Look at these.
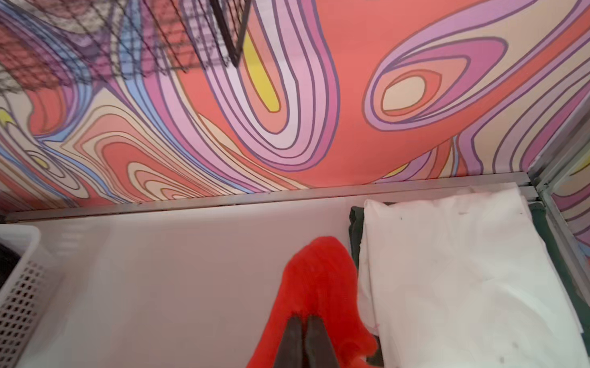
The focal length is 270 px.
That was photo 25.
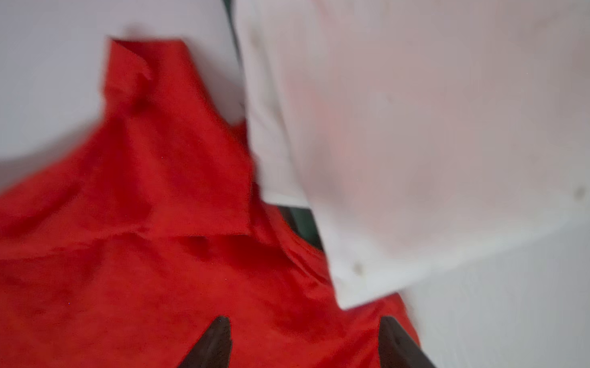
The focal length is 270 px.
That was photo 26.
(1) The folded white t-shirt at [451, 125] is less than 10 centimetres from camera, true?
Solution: No
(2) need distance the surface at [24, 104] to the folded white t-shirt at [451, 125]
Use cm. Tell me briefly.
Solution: They're about 29.0 centimetres apart.
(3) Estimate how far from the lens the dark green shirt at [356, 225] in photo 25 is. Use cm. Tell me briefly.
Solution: 42.5 centimetres from the camera.
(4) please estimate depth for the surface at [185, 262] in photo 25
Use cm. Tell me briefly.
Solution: Looks like 50.4 centimetres.
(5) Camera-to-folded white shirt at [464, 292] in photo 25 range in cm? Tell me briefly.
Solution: Its depth is about 35.6 centimetres.
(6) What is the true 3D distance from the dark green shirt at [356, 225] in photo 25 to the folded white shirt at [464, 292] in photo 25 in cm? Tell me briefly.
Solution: 16.4 centimetres or so.
